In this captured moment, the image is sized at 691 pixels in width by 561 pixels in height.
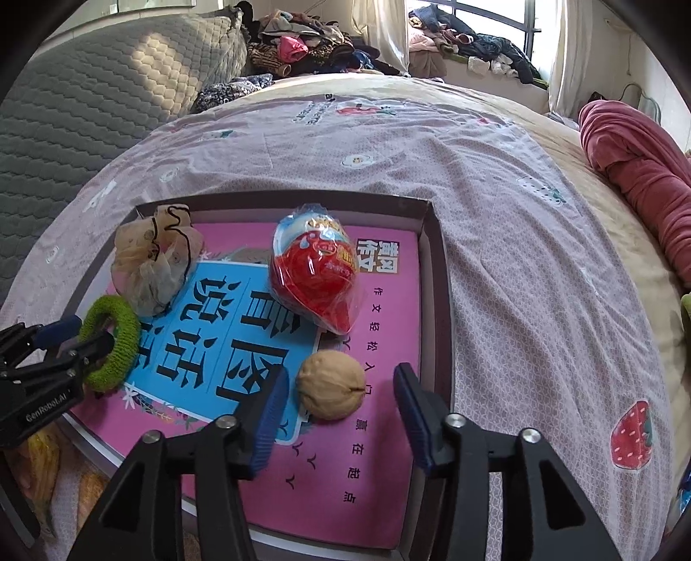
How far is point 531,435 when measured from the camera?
0.202 feet

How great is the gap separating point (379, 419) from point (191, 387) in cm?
11.2

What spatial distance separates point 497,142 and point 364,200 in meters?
0.335

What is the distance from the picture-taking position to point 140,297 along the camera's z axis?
0.505 ft

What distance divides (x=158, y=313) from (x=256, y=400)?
136 mm

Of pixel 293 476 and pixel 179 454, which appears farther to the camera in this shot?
pixel 293 476

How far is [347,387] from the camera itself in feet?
0.364

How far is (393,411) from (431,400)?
1.66 inches

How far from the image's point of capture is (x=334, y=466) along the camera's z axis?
0.112 m

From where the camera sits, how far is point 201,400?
0.132 metres

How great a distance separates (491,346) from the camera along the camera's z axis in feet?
0.470

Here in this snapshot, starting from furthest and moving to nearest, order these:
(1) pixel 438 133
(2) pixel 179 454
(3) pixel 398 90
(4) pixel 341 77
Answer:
(4) pixel 341 77 > (3) pixel 398 90 > (1) pixel 438 133 > (2) pixel 179 454

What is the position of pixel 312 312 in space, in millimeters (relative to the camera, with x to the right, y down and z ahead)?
(-15, 5, 130)

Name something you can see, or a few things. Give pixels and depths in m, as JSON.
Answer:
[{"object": "shallow box", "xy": [436, 258], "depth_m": 0.158}, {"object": "walnut", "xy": [330, 390], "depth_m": 0.111}]

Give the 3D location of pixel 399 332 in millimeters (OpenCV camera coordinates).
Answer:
(33, 18, 152)

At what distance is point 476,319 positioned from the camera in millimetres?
154

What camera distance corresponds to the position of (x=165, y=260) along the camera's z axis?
0.532 ft

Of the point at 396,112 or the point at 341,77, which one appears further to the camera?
the point at 341,77
